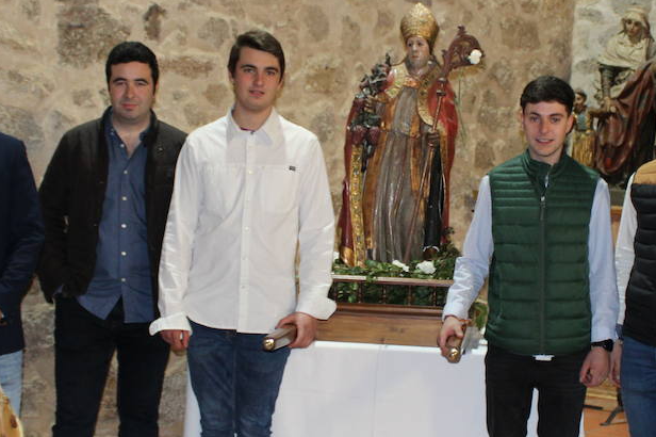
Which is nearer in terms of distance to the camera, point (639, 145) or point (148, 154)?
point (148, 154)

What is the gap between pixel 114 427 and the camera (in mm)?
4822

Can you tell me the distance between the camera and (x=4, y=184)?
3.61 metres

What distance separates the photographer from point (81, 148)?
3902mm

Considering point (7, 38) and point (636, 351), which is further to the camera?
point (7, 38)

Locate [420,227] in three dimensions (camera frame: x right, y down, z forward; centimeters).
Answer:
(33, 3, 426)

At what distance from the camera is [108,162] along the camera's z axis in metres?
3.90

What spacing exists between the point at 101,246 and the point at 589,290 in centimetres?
156

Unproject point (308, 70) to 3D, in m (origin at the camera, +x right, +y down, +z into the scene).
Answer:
(-0.09, -0.71, 5.71)

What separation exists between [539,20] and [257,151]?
415 centimetres

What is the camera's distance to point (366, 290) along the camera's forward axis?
413 cm

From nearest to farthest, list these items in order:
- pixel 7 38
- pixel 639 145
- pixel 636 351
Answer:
pixel 636 351
pixel 7 38
pixel 639 145

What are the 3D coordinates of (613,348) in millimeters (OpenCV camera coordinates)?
(873, 395, 3577)

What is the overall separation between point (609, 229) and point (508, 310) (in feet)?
1.31

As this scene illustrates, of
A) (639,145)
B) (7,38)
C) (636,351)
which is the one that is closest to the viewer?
(636,351)

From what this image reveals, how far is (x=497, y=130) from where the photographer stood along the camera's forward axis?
283 inches

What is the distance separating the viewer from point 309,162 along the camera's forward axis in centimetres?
386

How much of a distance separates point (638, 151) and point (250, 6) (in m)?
2.71

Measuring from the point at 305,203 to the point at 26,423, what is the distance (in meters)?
1.48

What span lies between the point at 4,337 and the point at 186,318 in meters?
0.55

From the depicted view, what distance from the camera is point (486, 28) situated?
7.05 m

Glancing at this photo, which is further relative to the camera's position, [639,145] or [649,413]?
[639,145]

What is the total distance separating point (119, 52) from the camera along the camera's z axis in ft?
12.6
